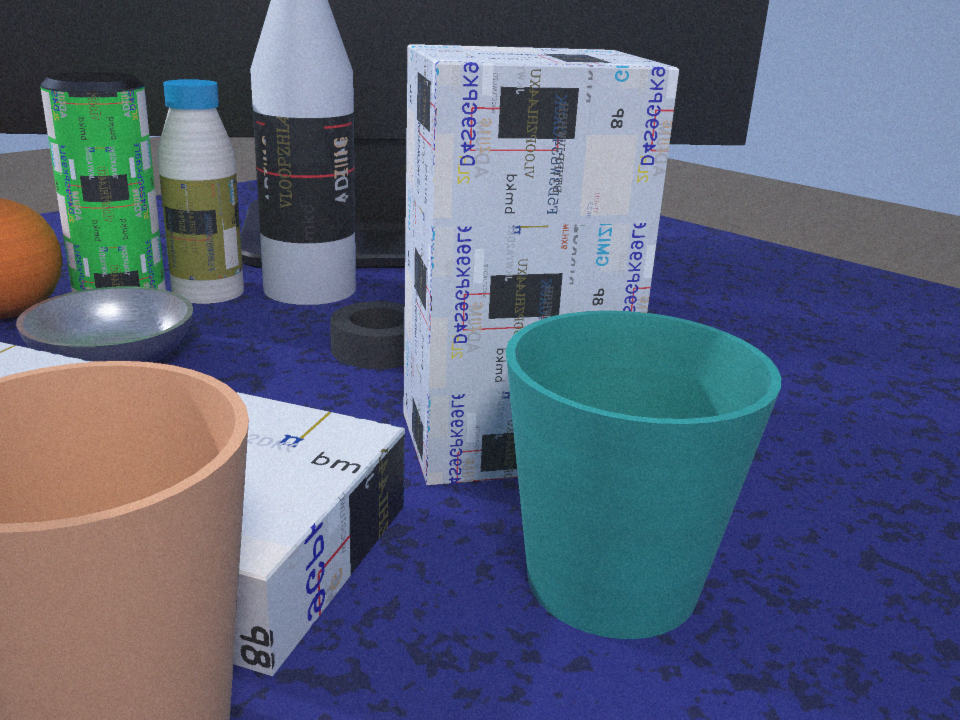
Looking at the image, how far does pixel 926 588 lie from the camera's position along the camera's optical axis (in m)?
0.324

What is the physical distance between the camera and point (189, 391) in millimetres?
230

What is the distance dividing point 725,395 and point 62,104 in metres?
0.379

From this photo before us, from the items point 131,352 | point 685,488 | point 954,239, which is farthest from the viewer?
point 954,239

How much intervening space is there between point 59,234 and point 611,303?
1.606 ft

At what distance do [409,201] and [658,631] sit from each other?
19.9cm

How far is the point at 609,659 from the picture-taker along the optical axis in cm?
28.3

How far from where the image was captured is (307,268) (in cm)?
54.8

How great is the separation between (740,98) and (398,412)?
1.422 ft

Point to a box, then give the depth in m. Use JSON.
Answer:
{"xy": [518, 223], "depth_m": 0.332}

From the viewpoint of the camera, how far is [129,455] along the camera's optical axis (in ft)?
0.787

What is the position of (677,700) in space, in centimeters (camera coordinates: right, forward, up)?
(6.0, 26.9, -10.3)

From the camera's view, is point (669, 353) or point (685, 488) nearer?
point (685, 488)

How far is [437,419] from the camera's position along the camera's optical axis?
1.179 feet

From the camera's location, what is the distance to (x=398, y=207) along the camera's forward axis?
70.4 cm

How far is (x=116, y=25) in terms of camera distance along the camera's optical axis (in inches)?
24.01

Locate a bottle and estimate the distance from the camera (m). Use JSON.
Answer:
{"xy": [199, 195], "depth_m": 0.524}

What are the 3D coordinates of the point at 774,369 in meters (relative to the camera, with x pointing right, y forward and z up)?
(0.094, 0.282, -0.003)

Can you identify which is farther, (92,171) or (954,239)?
(954,239)
